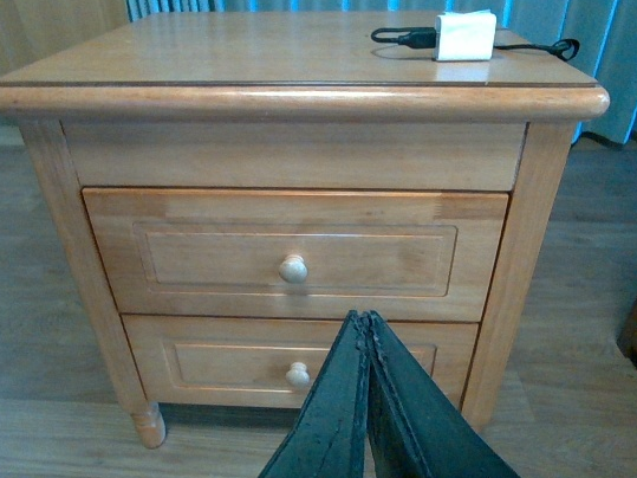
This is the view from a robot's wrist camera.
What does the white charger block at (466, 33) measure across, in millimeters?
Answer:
49 mm
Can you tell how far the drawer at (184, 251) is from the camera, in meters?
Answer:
0.443 m
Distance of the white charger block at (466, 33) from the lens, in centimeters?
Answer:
39.3 cm
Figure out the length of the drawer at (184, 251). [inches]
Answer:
14.5 in
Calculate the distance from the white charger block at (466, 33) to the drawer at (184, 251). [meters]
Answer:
0.315 m
